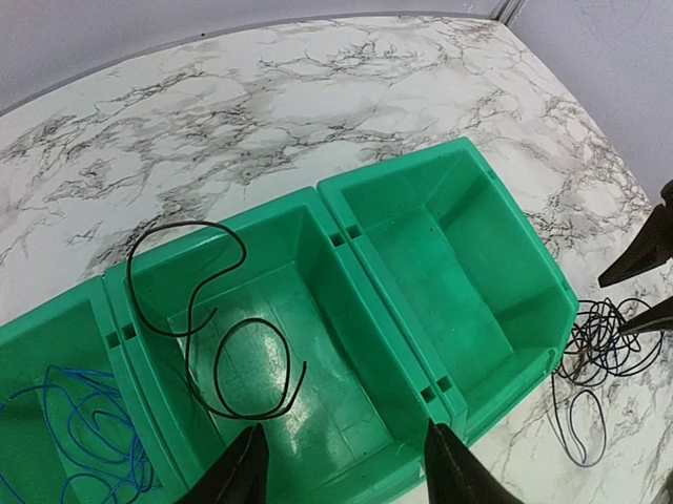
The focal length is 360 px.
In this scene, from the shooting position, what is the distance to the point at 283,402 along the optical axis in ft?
0.701

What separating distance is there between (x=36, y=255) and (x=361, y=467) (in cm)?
29.3

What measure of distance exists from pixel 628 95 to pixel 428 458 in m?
0.625

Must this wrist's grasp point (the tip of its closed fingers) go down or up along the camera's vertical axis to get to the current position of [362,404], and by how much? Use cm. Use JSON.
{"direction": "down", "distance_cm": 4.3}

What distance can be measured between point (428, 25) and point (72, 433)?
2.003 feet

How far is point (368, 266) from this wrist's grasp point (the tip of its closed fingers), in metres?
0.098

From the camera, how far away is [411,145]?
1.055 feet

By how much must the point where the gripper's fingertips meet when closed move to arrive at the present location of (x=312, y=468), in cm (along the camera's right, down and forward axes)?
(-2.0, 8.2, 10.8)

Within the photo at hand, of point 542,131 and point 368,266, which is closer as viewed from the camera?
point 368,266

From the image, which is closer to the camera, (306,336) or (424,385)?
(424,385)

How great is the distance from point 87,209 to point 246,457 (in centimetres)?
26.3

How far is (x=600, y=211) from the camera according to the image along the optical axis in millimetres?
352

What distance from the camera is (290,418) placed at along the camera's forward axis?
0.692 ft

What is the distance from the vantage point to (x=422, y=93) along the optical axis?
358mm

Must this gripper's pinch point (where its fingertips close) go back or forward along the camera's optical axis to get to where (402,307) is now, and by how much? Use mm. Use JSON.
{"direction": "forward", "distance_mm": 77}

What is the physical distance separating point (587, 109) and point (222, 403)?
26.46 inches

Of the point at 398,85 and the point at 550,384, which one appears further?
the point at 398,85

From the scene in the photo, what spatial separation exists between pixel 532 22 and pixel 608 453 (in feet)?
2.239

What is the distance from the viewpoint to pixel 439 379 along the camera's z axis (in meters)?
0.159

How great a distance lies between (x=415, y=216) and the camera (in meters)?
0.287

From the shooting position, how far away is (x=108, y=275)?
0.147m

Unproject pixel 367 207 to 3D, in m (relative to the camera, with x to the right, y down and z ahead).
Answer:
(0.016, -0.034, 0.231)

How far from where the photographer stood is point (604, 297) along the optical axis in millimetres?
303

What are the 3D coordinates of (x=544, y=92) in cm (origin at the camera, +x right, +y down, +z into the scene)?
(29.8, -24.6, 42.8)

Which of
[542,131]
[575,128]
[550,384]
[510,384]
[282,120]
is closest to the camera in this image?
[510,384]

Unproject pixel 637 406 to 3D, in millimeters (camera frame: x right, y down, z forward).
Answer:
(310, 156, 262)

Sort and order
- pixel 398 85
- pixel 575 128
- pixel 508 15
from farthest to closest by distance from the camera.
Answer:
pixel 508 15, pixel 575 128, pixel 398 85
